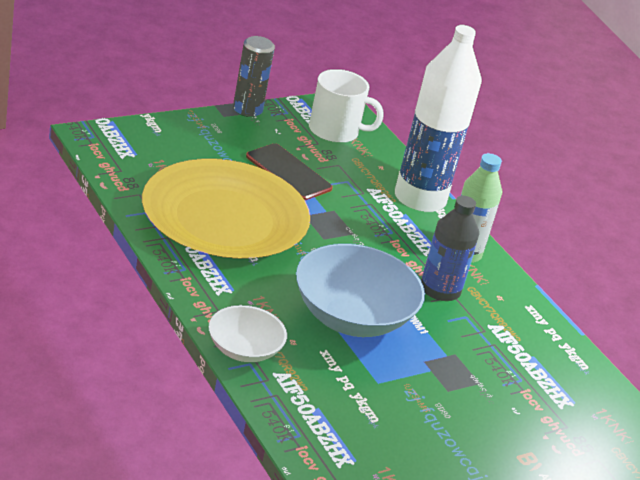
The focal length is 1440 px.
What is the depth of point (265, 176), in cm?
231.2
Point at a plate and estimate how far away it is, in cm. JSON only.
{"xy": [226, 208], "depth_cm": 225.1}
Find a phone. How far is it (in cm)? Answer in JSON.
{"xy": [289, 170], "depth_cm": 236.4}
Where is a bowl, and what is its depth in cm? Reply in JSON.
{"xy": [247, 333], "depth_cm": 201.4}
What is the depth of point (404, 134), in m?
4.359
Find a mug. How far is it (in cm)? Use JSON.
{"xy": [341, 106], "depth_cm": 243.8}
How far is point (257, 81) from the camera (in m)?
2.447
